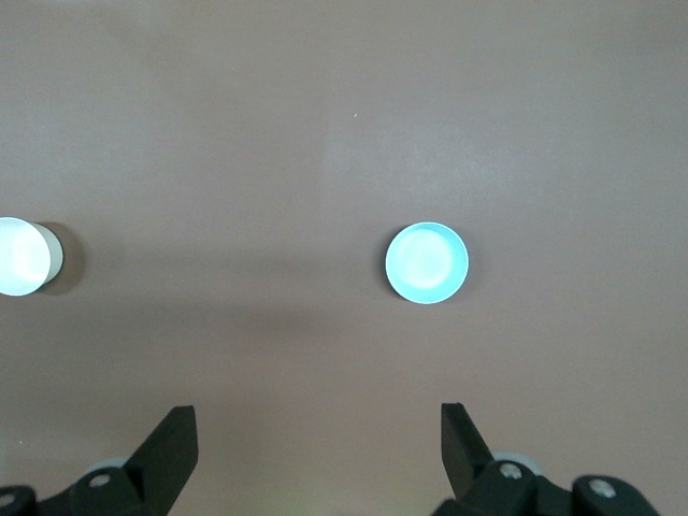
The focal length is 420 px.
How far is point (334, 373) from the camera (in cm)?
66.4
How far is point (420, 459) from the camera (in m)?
0.675
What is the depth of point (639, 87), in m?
0.593
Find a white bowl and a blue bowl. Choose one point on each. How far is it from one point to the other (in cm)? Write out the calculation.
White bowl: at (29, 247), depth ≈ 61.1 cm
Blue bowl: at (426, 262), depth ≈ 62.6 cm
Difference in the image plane ≈ 59.0 cm
Depth difference = 62.6 - 61.1 = 1.5 cm
Distance = √(difference in the image plane² + depth difference²) = √(59.0² + 1.5²) = 59.0 cm
